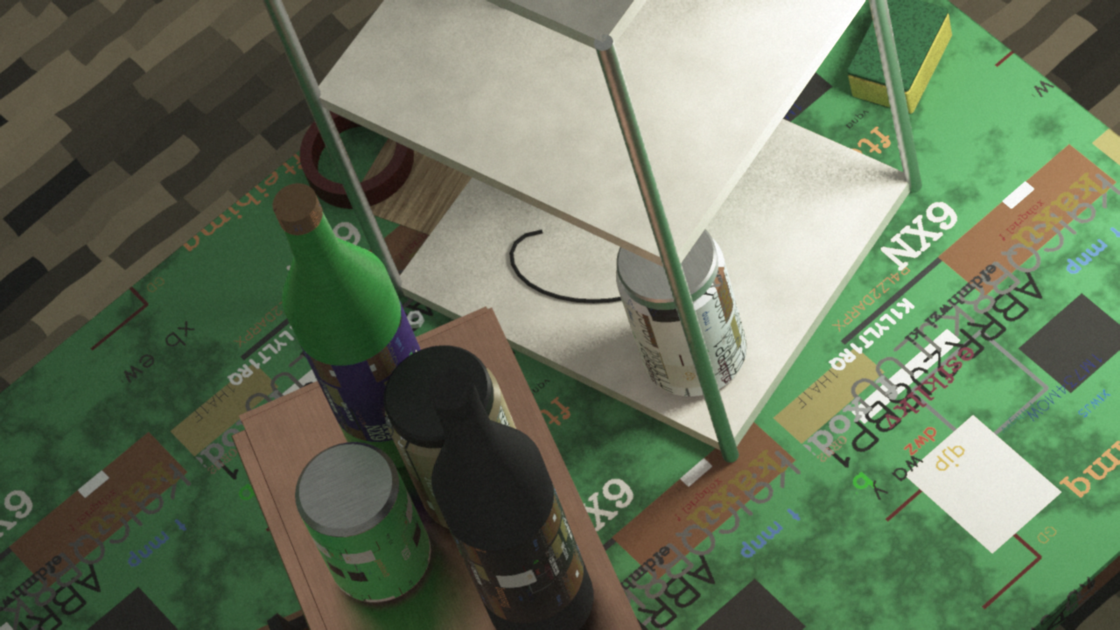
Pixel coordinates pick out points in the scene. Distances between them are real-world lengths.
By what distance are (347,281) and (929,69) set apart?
0.838 m

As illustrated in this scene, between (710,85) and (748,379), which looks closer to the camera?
(710,85)

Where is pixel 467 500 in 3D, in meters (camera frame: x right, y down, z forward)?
(-0.060, 0.122, 2.438)

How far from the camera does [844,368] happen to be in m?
3.078

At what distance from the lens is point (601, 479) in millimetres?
3068

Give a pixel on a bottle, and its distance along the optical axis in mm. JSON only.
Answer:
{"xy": [343, 318], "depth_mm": 2535}

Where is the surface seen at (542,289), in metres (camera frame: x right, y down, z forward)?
(-0.014, -0.022, 3.152)

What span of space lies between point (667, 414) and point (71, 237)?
126.6cm

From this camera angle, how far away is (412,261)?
3.194m

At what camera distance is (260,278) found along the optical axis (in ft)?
10.608

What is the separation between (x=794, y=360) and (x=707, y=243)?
172 mm

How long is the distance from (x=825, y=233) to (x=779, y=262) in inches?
1.85

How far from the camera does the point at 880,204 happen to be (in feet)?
10.287

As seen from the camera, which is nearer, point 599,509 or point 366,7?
point 599,509

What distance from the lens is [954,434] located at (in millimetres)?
3028

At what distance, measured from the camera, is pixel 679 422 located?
306.4 centimetres

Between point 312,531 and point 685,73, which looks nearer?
point 312,531

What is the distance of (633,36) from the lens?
2913 millimetres
